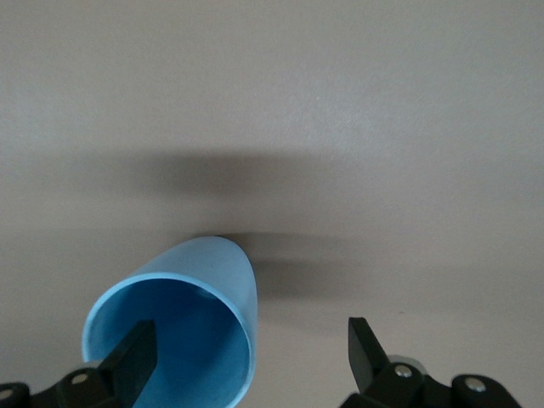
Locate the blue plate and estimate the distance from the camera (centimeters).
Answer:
blue plate not visible
What depth would a depth sensor at the camera report for the spot at (3, 287)? In centimeters, please. Just the number.
Answer:
26.0
Estimate the distance between the camera and the cup. In centimeters, please. Just the number.
Answer:
21.5
Depth estimate for the spot at (471, 303), please. In centimeters, please. Just the number.
Answer:
24.9
